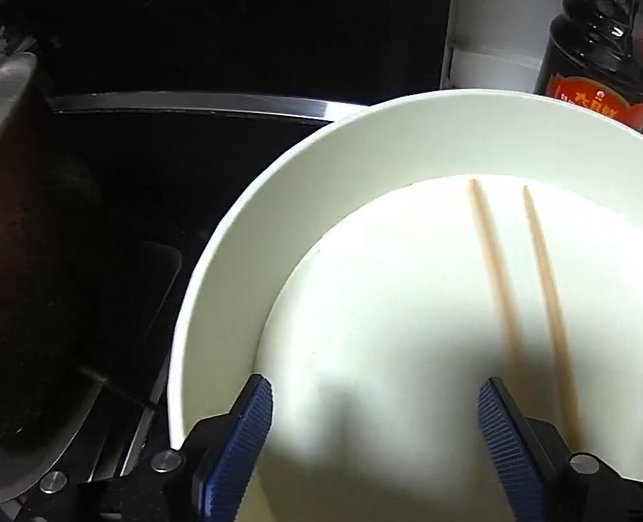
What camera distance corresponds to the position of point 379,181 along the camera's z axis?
225mm

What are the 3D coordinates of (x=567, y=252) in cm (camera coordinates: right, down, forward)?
(13.9, -0.6, 20.3)

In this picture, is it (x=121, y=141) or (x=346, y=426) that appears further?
(x=121, y=141)

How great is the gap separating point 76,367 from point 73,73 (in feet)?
1.282

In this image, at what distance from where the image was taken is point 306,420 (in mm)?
171

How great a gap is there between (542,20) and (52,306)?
1.273 ft

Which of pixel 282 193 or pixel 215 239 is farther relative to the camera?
pixel 282 193

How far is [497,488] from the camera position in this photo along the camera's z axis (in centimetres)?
14.4

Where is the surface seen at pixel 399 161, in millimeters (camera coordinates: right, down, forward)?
(42, -56, 220)

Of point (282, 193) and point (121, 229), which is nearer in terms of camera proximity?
point (282, 193)

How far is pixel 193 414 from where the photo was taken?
0.128 metres

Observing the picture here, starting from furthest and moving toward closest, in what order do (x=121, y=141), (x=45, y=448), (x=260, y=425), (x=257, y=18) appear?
(x=121, y=141), (x=257, y=18), (x=45, y=448), (x=260, y=425)

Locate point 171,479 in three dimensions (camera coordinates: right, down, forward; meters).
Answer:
(-0.031, 0.042, 0.069)

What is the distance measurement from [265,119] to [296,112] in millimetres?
28

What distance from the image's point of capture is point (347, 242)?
220mm

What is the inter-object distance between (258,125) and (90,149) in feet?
0.600

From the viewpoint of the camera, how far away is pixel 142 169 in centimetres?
32.1

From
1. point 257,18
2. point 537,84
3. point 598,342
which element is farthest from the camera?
point 257,18

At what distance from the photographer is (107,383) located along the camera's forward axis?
0.518 ft

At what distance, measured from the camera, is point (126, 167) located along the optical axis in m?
0.326

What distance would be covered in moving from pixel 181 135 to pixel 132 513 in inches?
13.13

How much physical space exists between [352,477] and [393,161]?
0.162 metres

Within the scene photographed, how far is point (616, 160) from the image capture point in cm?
19.1
